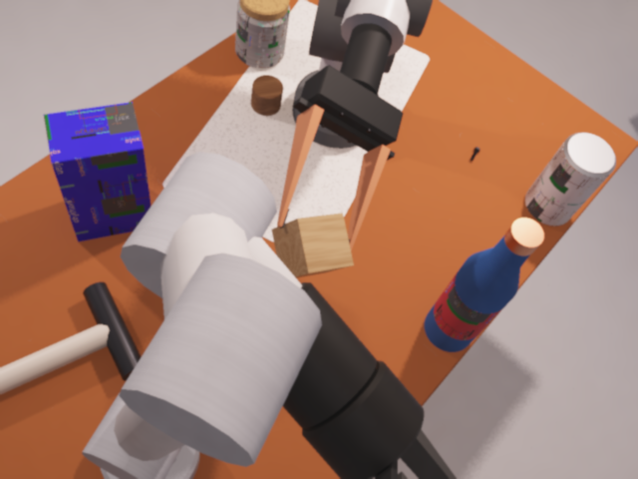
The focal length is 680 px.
The photo places the hammer at (x=80, y=344) at a depth of 711 millimeters.
The estimated depth of the bottle at (x=481, y=288) from the camera is 667 millimeters.
Looking through the camera, the box at (x=100, y=169) is about 688 millimeters away.
Looking at the spot at (x=482, y=97) and the can at (x=570, y=179), the one further back is the spot at (x=482, y=97).
When the spot at (x=119, y=343) and the spot at (x=241, y=258) are compared by camera distance, the farther is the spot at (x=119, y=343).
The distance from the camera to the spot at (x=136, y=422) is 460 millimeters.
